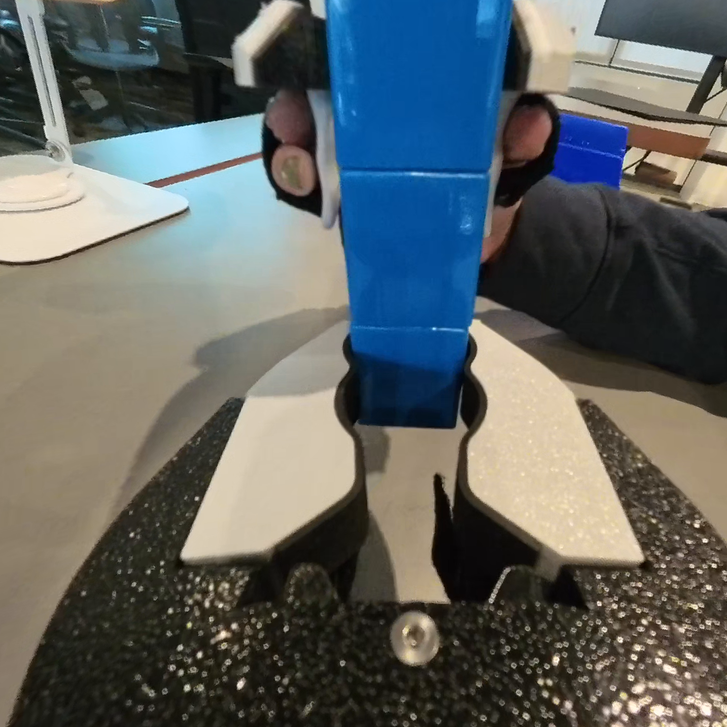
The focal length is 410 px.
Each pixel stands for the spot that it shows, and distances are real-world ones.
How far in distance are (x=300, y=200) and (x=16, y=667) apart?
0.172m

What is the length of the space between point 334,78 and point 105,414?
204 mm

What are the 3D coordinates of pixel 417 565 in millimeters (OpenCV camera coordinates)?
(23, 82, 166)

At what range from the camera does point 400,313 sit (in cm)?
10.1

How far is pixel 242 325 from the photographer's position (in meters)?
0.281

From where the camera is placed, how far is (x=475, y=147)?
7.6 cm

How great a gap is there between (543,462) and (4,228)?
17.07 inches

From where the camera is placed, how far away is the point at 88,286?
0.304 metres

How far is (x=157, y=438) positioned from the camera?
0.686ft

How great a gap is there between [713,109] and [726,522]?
3.825m

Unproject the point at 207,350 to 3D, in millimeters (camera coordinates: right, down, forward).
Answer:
(-92, -8, 261)

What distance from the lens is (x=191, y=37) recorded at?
120.7 centimetres

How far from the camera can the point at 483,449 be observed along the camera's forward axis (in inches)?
3.11

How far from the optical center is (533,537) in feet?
0.207

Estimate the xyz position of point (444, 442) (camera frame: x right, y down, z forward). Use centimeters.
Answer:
(4.4, 4.2, 21.4)

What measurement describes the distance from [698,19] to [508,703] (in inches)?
118.25

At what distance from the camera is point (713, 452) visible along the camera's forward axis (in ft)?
0.706
